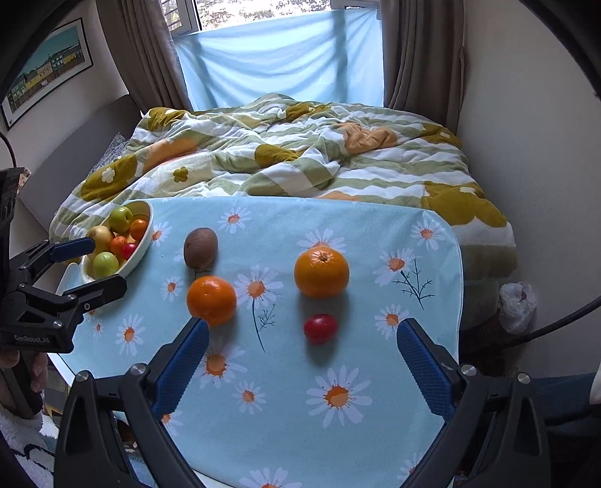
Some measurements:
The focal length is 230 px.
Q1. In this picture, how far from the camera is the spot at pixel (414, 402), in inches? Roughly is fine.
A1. About 7 inches from the camera.

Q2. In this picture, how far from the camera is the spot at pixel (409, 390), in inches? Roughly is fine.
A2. About 7 inches from the camera.

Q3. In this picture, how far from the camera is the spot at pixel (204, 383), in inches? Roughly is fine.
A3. About 8 inches from the camera.

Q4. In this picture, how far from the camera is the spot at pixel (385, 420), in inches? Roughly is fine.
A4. About 7 inches from the camera.

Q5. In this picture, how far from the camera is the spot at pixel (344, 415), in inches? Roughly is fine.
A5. About 7 inches from the camera.

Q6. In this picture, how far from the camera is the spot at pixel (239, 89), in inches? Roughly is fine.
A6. About 48 inches from the camera.

